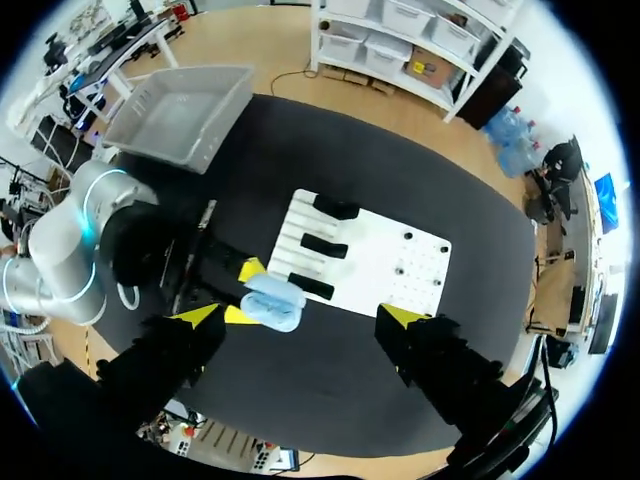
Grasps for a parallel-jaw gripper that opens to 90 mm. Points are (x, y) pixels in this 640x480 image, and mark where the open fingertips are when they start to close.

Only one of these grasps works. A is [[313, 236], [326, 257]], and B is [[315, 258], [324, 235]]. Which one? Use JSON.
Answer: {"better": "B", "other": "too_narrow"}

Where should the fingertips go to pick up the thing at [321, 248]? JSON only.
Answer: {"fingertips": [[318, 260], [326, 234]]}

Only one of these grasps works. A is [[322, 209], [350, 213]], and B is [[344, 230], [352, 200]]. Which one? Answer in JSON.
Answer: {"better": "B", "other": "too_narrow"}

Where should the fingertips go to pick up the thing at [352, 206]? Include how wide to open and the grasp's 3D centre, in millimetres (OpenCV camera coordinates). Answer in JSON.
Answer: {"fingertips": [[329, 225], [338, 197]], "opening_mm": 46, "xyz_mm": [40, -34, 321]}

